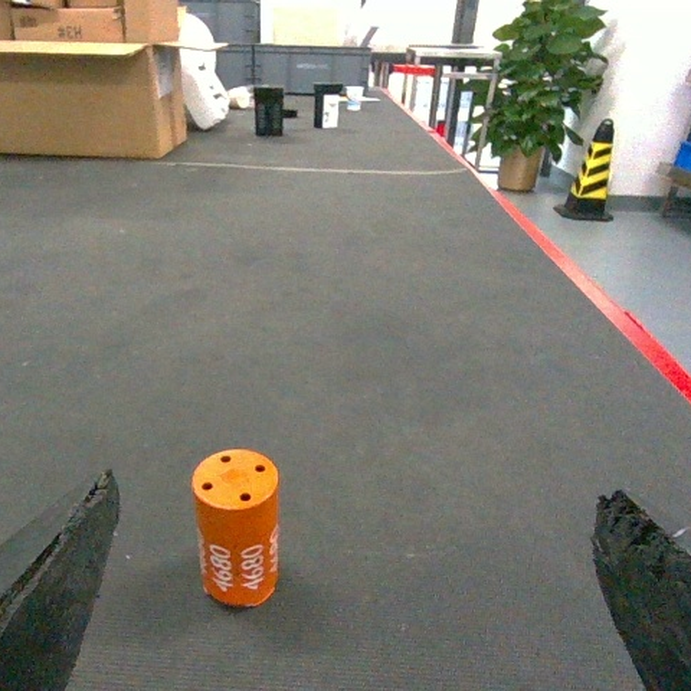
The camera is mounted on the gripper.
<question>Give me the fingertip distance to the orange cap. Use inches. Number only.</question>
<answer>8.1</answer>
